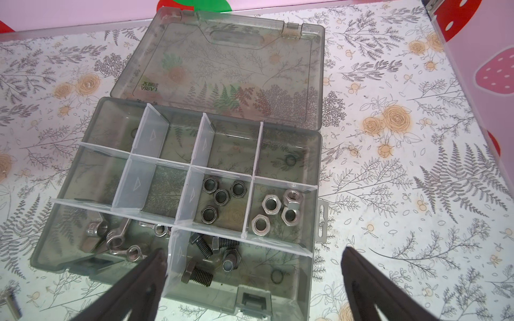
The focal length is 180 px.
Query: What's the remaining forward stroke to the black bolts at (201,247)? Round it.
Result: Roughly 9 centimeters.
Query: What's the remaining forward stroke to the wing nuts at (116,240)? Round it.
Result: Roughly 10 centimeters.
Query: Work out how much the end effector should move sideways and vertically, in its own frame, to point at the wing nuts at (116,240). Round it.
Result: Left 17 centimeters and down 10 centimeters.
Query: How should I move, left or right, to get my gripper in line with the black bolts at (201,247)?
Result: Left.
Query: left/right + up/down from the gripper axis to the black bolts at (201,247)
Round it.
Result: Left 7 centimeters and down 10 centimeters.
